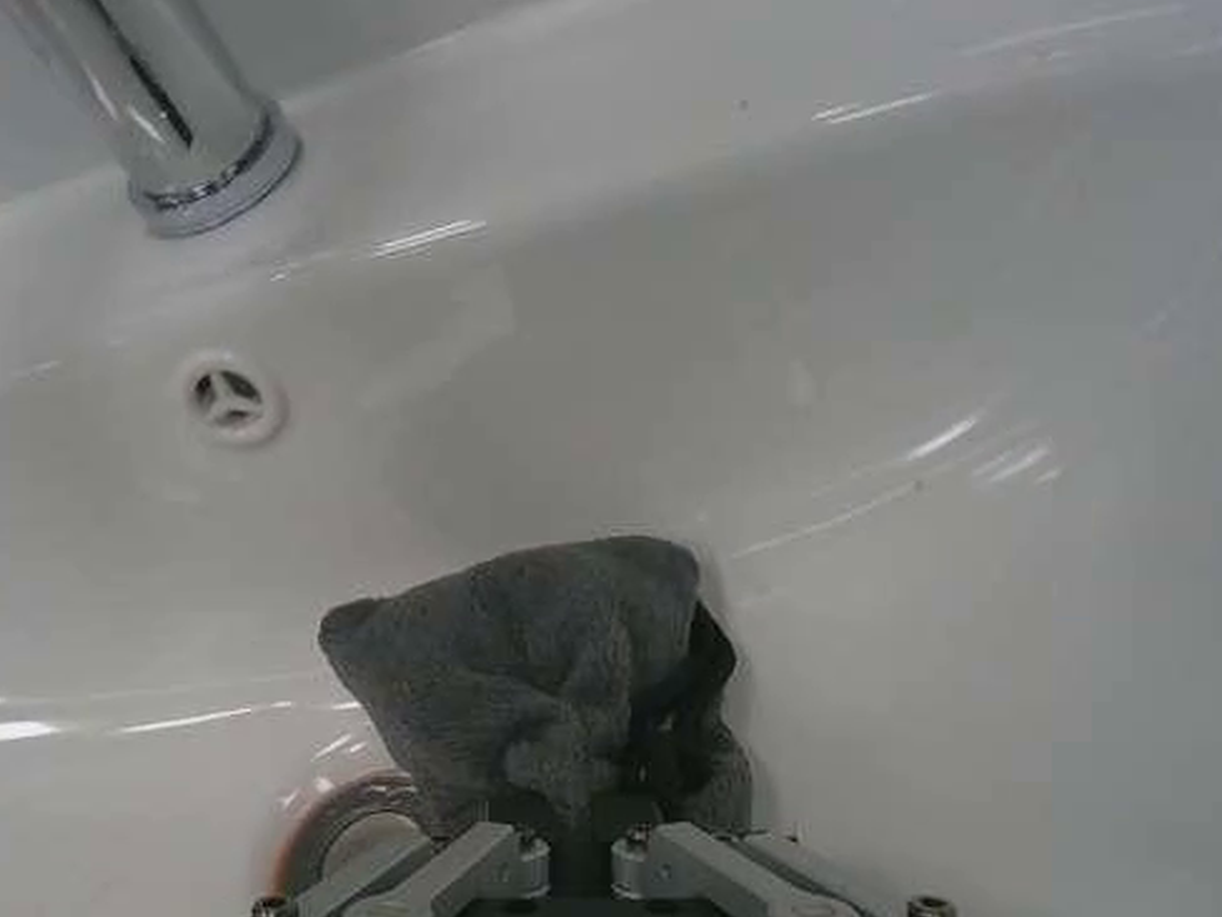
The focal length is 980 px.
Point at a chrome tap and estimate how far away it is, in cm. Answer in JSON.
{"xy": [151, 93], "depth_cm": 23.3}
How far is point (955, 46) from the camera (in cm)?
19.7
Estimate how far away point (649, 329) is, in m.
0.226
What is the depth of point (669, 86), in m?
0.225
